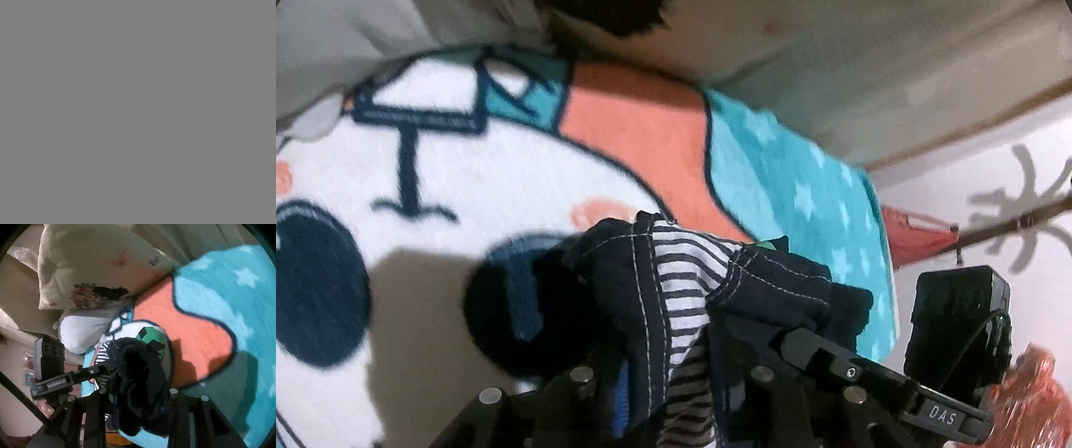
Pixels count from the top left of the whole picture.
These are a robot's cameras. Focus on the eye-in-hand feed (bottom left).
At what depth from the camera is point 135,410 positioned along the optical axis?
79mm

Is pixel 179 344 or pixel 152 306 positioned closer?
pixel 179 344

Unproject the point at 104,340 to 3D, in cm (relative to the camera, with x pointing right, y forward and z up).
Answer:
(-12.5, 39.5, 0.8)

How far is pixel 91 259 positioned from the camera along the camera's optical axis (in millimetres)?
132

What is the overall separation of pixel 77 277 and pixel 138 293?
0.599 feet

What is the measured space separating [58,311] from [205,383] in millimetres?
654

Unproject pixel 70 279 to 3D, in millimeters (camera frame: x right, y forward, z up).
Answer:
(-135, 158, 130)

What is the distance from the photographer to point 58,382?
99mm

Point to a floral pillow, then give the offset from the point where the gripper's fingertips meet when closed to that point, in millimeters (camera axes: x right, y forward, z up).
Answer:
(83, 276), offset (-107, 31, 169)

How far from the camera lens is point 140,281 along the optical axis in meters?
0.224

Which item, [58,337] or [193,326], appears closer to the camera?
[193,326]

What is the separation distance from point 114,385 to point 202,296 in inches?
7.38

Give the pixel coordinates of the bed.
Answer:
(224, 301)

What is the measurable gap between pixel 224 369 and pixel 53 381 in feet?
0.727

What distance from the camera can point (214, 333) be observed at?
12.2 centimetres

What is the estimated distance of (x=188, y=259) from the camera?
7.09 inches

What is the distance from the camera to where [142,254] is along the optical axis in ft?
0.499

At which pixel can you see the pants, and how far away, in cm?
(138, 370), 9.5 cm

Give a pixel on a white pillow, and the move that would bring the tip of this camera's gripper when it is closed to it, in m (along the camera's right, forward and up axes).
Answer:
[81, 331], offset (-0.204, 0.221, 0.078)

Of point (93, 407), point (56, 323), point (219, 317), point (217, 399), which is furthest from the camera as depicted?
point (56, 323)

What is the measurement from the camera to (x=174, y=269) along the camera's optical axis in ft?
0.681
